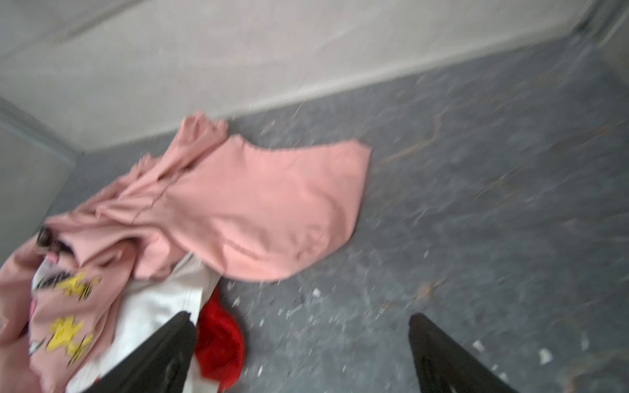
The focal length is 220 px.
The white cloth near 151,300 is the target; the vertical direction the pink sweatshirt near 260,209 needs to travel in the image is down.
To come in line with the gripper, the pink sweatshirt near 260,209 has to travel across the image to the right.
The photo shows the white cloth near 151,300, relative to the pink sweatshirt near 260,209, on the left.
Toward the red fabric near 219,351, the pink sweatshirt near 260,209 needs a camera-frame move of 0.030 m left, 0.144 m down and 0.087 m back.
